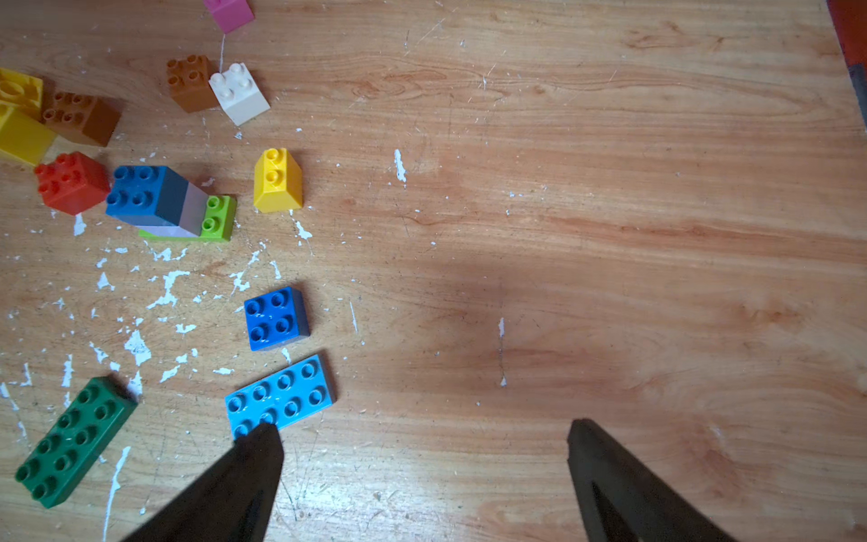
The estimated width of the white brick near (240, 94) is 3.2 centimeters.
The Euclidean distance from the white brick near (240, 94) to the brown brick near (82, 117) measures 12.5 centimeters.
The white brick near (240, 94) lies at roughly 24.2 centimeters from the camera.
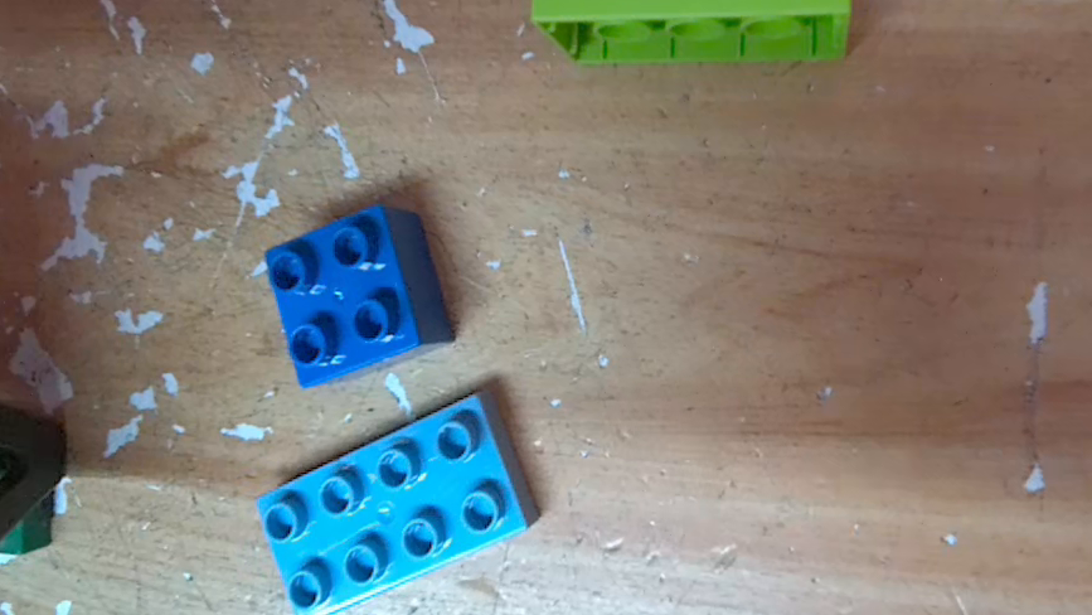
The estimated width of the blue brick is 3.7 centimeters.
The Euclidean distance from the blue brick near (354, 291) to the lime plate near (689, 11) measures 9.5 centimeters.
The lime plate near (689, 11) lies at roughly 16.8 centimeters from the camera.
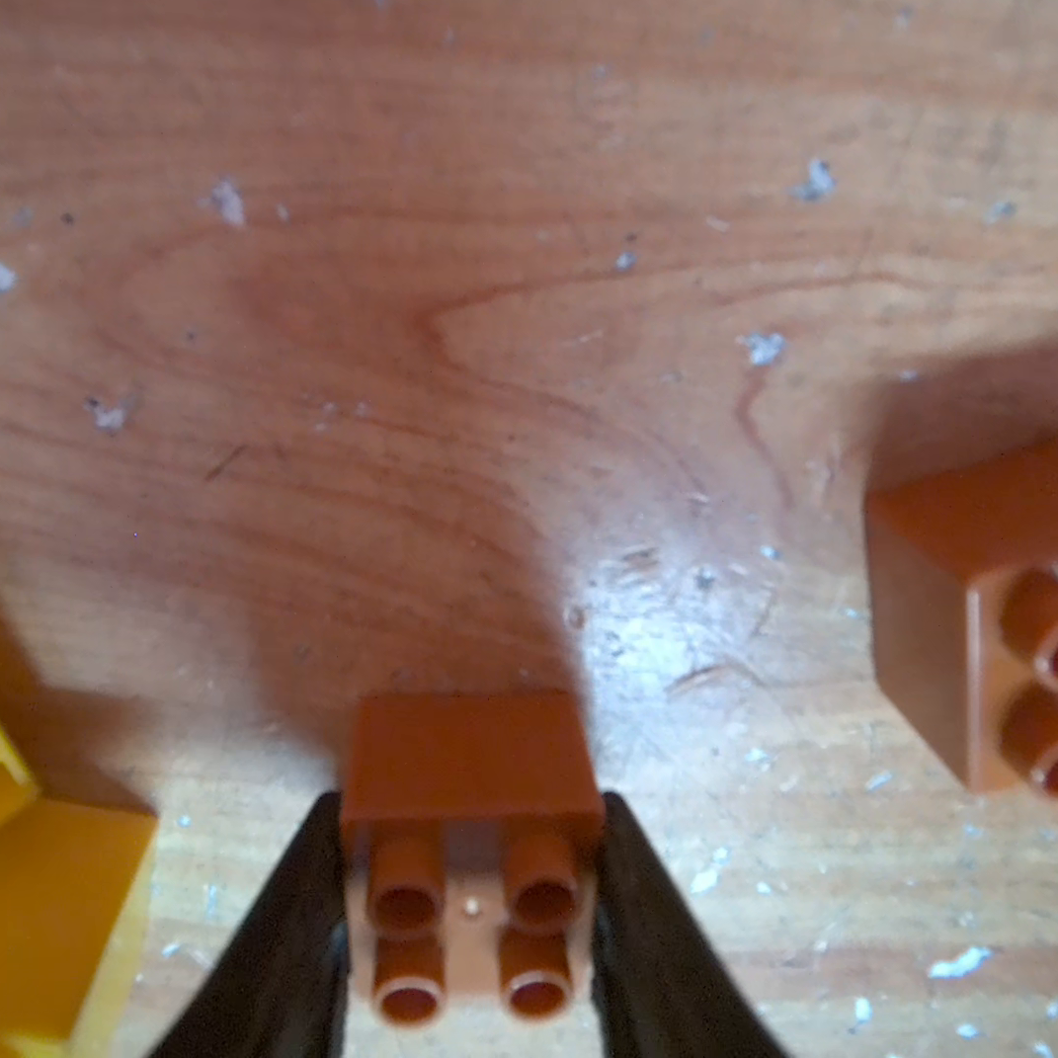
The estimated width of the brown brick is 2.9 centimeters.
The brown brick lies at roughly 8.6 centimeters from the camera.
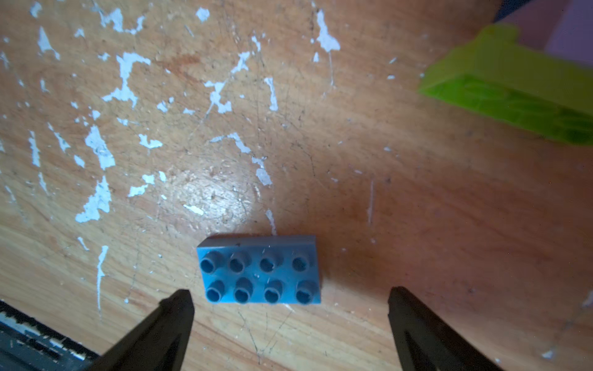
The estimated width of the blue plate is 3.4 centimeters.
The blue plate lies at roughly 10.8 centimeters from the camera.
